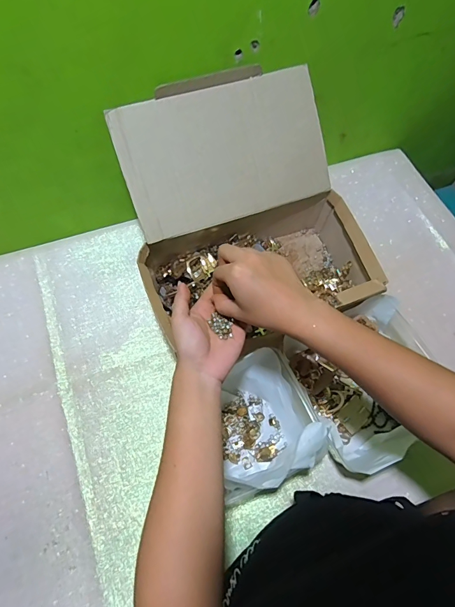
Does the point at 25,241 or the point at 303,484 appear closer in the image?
the point at 303,484

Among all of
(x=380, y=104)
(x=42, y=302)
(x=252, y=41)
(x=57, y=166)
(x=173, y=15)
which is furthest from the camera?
(x=380, y=104)

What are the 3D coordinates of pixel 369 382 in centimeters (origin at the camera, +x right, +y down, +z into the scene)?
(13.1, 7.3, 34.1)

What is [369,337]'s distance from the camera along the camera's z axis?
1.137 ft

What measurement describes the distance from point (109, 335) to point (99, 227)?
209 mm

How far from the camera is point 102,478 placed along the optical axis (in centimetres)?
50.7

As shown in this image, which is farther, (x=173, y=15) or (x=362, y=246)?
(x=362, y=246)

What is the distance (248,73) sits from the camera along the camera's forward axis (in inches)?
21.32

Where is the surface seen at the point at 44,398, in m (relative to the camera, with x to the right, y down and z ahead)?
(-0.274, 0.143, 0.553)

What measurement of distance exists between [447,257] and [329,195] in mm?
258

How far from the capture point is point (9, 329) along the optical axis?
0.61 meters

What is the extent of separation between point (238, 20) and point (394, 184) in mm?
454

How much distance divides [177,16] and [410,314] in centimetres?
56.2

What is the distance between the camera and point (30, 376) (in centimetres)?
56.8

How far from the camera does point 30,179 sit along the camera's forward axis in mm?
572

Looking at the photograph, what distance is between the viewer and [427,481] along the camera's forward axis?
502 millimetres

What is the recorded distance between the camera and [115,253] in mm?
674

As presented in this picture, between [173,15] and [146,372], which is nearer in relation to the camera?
[173,15]

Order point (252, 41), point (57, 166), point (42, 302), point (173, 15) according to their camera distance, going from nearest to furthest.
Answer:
point (173, 15), point (252, 41), point (57, 166), point (42, 302)

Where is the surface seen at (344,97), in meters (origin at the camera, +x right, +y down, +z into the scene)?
(0.207, -0.365, 0.653)

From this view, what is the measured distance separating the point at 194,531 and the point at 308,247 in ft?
1.68

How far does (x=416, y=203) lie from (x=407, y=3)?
32.5 centimetres

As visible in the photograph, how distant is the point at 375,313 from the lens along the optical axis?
58.7 cm
